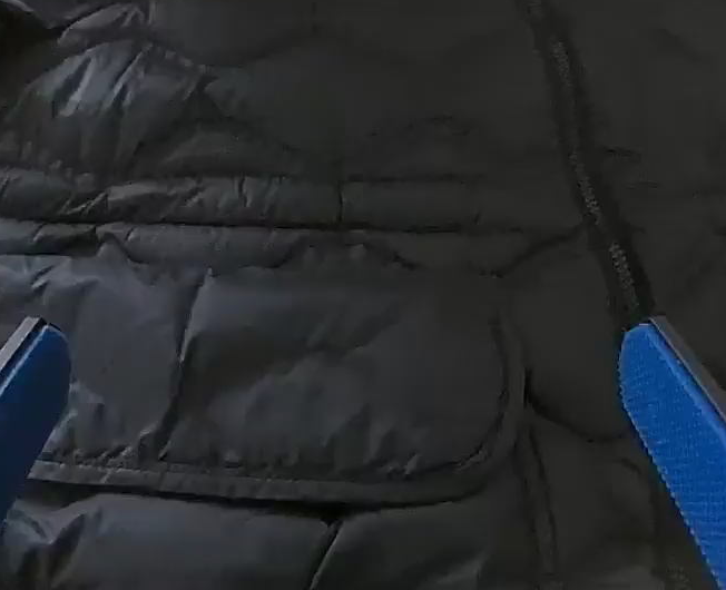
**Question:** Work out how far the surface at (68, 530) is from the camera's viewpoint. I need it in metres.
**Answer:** 0.172

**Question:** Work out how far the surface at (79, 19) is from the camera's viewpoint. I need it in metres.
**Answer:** 0.286

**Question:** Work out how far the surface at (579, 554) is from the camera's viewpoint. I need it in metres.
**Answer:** 0.191

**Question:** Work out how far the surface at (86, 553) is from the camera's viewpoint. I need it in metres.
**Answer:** 0.170

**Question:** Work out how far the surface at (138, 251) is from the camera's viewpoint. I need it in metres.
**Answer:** 0.236

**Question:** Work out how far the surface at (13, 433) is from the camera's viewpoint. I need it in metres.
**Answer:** 0.095

